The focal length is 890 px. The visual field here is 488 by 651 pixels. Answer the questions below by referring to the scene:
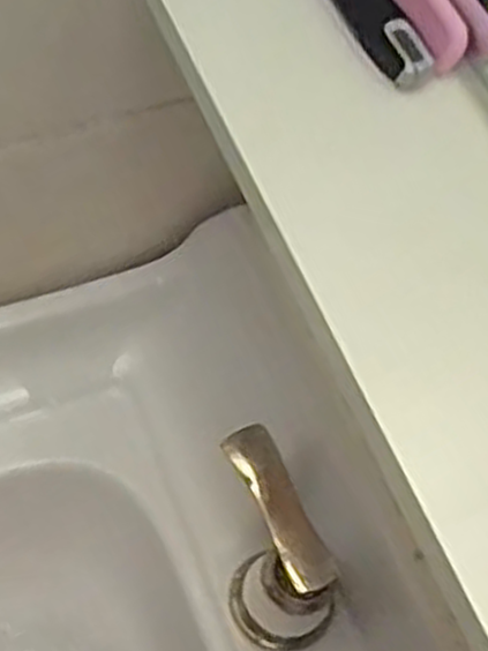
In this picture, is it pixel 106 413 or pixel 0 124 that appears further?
pixel 106 413

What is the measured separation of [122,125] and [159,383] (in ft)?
0.54

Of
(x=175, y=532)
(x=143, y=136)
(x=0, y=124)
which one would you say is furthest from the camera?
(x=175, y=532)

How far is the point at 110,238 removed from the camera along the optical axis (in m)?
0.57

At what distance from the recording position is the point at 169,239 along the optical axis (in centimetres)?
58.9

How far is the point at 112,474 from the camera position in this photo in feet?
1.88

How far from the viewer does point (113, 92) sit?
47.6cm

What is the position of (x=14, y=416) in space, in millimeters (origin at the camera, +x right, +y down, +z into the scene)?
(-152, 59, 570)

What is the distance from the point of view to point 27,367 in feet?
1.88

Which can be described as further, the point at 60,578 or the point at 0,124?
the point at 60,578

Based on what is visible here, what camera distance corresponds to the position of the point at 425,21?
33.7 cm

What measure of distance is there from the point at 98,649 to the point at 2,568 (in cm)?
8.8

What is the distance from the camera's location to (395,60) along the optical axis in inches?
13.17

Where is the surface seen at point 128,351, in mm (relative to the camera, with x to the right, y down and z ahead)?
(-76, 17, 578)

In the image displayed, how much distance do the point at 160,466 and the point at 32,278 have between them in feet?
0.49

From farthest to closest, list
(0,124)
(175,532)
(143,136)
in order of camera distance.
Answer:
1. (175,532)
2. (143,136)
3. (0,124)

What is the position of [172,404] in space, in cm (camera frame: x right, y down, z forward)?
(-4.7, 5.2, 57.2)

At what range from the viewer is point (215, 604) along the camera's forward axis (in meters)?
0.54

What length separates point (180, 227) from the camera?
0.58m

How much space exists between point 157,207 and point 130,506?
0.641ft

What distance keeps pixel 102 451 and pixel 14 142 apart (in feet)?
0.68

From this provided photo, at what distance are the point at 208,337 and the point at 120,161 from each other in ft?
0.41
